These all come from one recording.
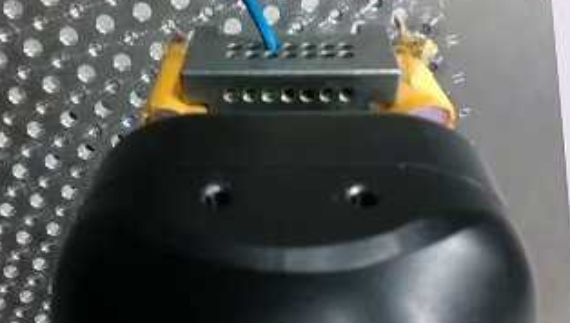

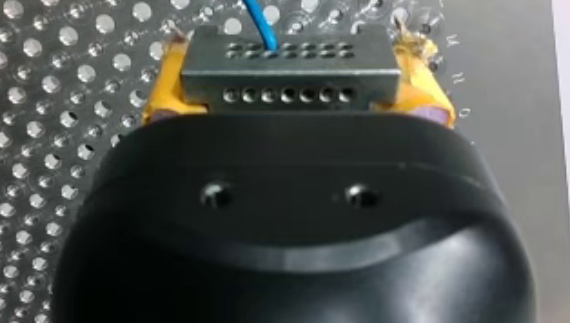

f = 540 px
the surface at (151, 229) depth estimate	86 mm.
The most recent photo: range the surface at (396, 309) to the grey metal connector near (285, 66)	79 mm.
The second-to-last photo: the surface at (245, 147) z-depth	98 mm.
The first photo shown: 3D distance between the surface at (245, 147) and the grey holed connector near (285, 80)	53 mm.
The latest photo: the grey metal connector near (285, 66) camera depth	143 mm.
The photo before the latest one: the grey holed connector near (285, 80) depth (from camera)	147 mm.
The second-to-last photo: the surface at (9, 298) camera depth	343 mm.
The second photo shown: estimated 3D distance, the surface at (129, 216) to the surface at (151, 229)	5 mm.
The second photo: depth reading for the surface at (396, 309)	82 mm.
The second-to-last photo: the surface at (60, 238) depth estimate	326 mm.
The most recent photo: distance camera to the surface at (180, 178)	94 mm.
